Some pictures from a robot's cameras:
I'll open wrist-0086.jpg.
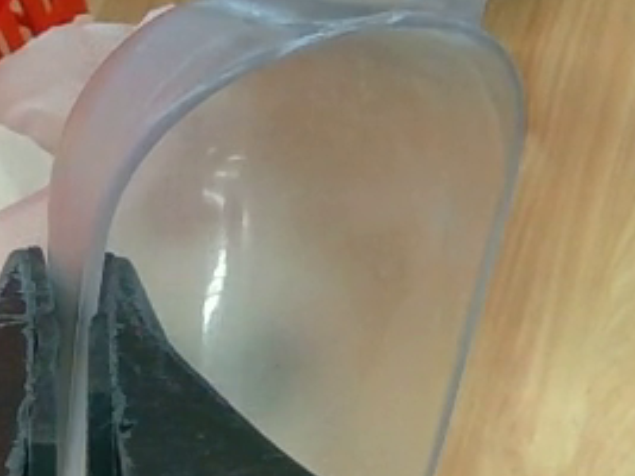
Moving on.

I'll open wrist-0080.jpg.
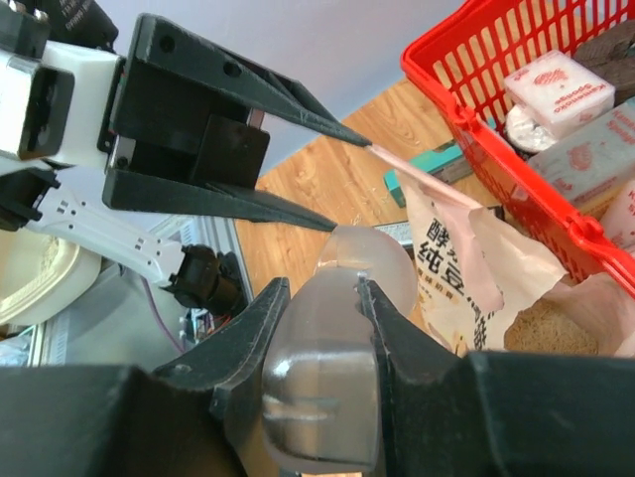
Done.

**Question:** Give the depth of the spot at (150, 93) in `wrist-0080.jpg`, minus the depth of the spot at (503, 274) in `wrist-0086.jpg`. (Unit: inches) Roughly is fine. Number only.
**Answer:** -10

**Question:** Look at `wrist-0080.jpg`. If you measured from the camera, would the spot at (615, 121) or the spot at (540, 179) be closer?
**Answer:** spot at (540, 179)

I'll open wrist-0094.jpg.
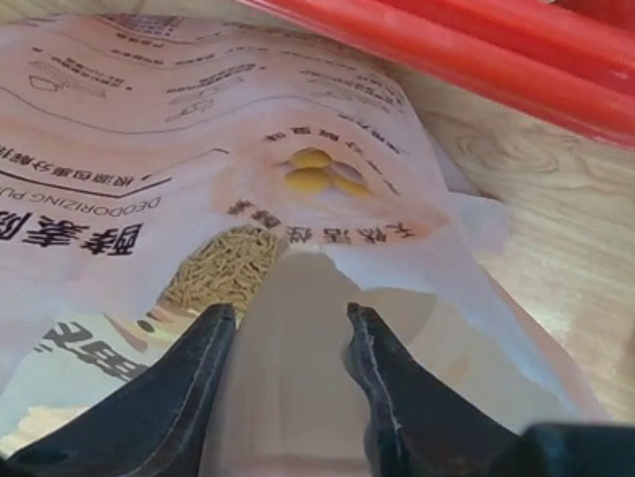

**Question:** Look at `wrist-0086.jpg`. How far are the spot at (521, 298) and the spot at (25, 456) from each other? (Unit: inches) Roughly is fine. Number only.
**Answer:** 16

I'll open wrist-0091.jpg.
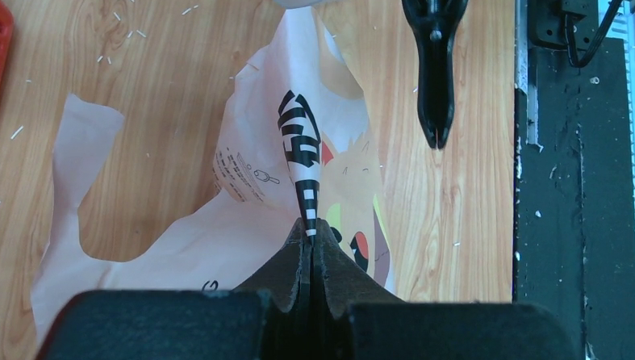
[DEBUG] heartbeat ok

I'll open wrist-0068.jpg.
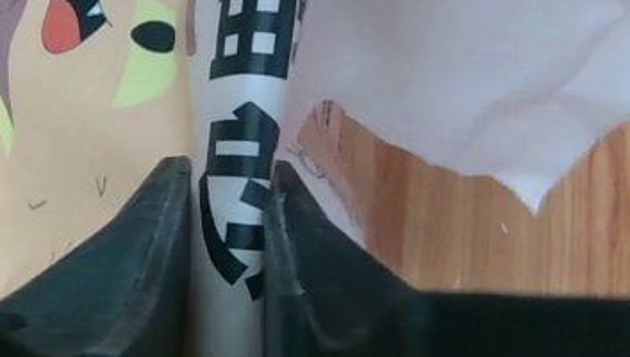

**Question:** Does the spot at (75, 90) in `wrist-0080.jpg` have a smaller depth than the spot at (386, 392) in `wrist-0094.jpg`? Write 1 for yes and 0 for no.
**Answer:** 0

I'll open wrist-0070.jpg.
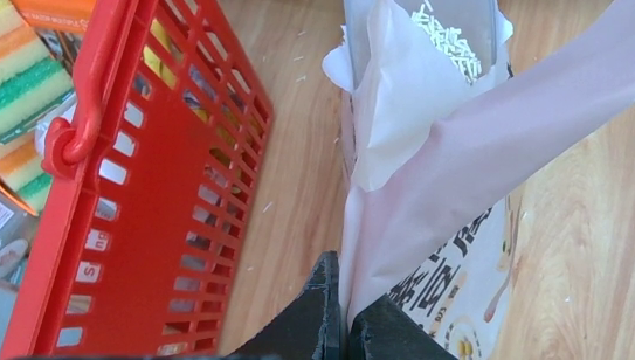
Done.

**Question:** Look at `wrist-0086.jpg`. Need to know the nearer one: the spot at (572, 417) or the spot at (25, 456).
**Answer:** spot at (25, 456)

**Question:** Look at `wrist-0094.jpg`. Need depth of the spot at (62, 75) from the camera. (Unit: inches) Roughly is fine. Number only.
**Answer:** 8

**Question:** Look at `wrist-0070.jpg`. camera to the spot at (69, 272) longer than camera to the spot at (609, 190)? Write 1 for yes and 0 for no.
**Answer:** 0

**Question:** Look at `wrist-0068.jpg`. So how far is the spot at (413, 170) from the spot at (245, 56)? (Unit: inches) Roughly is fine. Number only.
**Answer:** 8

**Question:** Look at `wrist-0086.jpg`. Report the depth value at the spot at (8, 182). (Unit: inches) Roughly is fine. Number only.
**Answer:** 8

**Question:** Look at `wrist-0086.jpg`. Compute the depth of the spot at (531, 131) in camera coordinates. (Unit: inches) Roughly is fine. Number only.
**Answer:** 19

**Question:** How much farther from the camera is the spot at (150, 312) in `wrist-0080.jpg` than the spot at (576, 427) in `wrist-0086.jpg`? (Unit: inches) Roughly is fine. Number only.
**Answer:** 16

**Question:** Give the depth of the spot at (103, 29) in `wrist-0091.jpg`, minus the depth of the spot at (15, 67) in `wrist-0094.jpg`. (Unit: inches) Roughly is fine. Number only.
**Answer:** 3

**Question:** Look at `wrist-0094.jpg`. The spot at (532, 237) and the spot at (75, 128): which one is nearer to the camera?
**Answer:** spot at (75, 128)

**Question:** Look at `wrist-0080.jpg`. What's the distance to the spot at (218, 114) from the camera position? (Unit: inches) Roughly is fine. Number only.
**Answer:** 10

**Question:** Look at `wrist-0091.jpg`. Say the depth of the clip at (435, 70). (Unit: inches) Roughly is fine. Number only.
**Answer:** 5

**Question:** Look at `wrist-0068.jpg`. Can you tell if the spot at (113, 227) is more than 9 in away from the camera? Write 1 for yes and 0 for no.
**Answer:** 0

